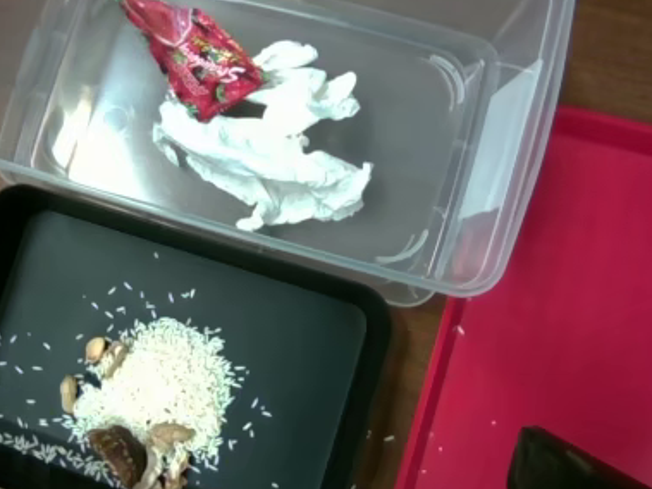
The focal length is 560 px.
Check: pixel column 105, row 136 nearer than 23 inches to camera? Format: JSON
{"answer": true}
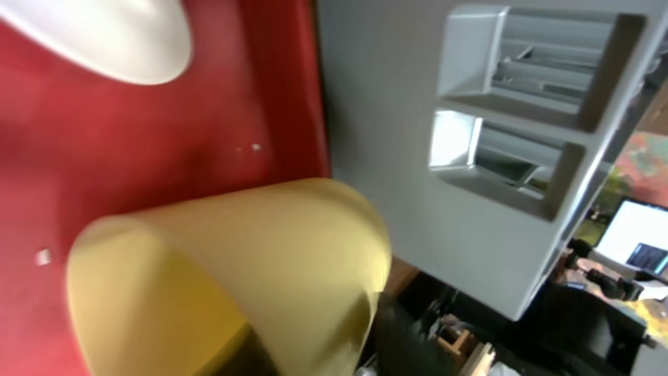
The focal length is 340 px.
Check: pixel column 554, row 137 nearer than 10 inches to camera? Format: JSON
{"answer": true}
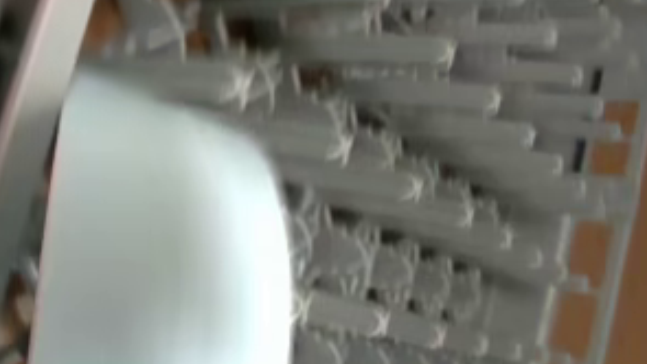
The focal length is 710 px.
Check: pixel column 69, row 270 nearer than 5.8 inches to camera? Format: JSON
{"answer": true}
